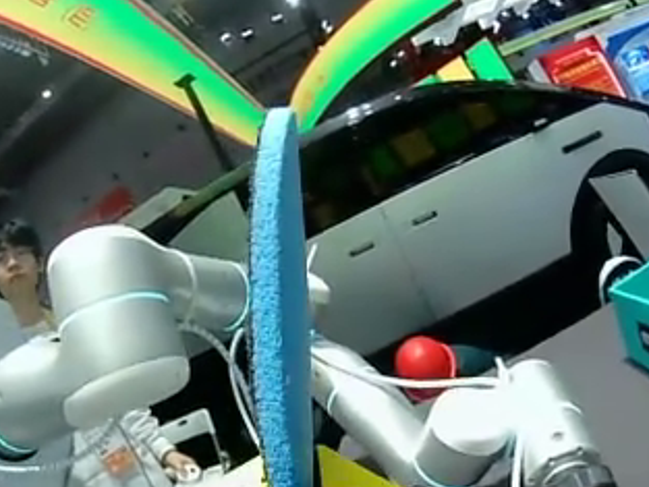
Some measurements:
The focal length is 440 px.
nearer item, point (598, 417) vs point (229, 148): point (598, 417)
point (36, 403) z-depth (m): 0.37
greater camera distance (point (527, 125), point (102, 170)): point (102, 170)
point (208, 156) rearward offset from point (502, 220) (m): 4.03
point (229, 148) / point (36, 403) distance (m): 6.71
